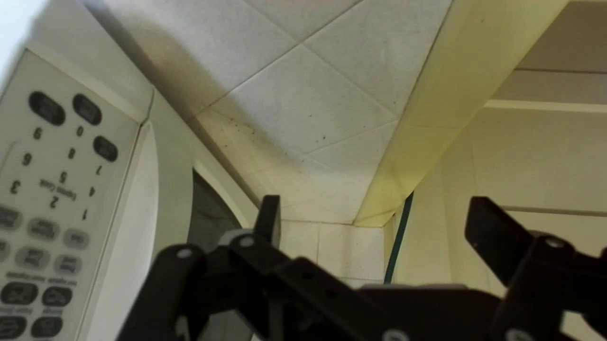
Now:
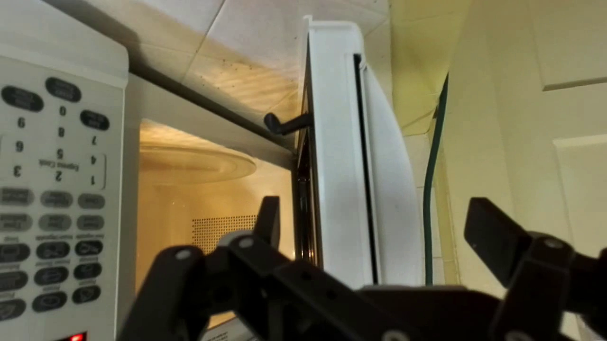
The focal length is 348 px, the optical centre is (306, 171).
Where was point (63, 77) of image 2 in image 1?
[91, 97]
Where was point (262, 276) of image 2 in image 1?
on the gripper
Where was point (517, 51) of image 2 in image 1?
[459, 171]
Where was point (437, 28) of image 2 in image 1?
[434, 138]
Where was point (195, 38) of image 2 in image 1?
[216, 92]
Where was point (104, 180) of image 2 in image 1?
[95, 217]
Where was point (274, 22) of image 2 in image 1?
[299, 97]
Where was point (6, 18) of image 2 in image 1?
[60, 25]
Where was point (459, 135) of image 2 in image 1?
[410, 235]
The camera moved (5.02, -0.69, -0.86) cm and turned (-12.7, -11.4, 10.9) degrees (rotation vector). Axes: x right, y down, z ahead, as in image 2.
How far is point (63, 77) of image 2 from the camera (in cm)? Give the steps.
Match in image 1: (91, 97)
Lens distortion: small
Without the rotation = (91, 97) rotated by (12.7, 11.4, -10.9) degrees = (151, 59)
Shift in x = 151 − 63 = 88 px
Pixels from centre = 151 − 306 = -155 px
Depth = (focal length × move right − pixels from centre × move ahead) ÷ shift = (348 × 5.02 − (-155) × (-0.86)) ÷ 88 = (1746.96 − 133.3) ÷ 88 = 1613.66 ÷ 88 = 18.3 cm
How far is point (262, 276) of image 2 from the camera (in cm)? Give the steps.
Match in image 1: it moves with the camera, so can't triangulate
Depth by eye ≈ 9.5 cm
